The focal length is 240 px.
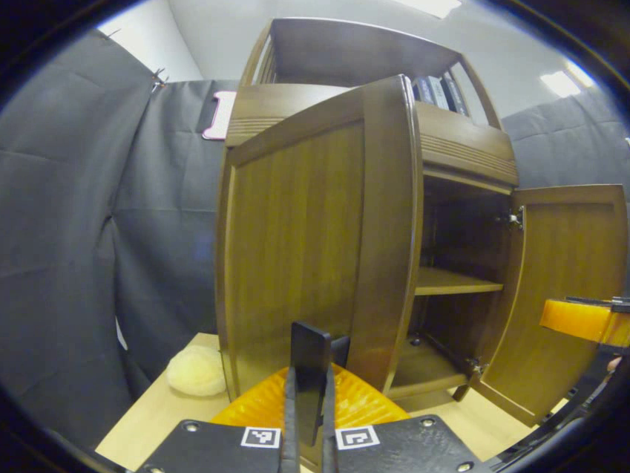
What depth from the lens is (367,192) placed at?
15.7 centimetres

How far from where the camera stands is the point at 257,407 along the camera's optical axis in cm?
7.9

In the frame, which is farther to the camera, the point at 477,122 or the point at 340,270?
the point at 477,122

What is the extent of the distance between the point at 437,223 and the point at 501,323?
0.441 meters

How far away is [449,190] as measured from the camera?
0.472 metres

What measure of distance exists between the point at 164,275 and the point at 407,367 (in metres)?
0.938

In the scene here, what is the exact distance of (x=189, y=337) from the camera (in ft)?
2.707

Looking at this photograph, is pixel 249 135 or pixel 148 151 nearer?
pixel 249 135

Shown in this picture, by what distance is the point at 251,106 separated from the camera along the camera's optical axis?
1.114 feet

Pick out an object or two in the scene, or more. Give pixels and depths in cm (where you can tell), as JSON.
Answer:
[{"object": "shoe cabinet", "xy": [462, 152], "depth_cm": 36.5}, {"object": "counter", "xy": [158, 419]}]

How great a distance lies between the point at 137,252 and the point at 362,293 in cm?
95.9

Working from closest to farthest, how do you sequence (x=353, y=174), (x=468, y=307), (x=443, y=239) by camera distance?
(x=353, y=174)
(x=468, y=307)
(x=443, y=239)

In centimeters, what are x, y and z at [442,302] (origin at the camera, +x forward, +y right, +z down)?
(64.5, 40.6, 23.0)

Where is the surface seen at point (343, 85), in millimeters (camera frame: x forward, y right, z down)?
(712, 113, -645)

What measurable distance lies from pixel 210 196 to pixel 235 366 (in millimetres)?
769

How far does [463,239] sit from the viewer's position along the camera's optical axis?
1.881 feet

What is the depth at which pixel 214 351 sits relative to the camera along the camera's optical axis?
0.578 m

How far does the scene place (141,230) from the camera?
2.527ft
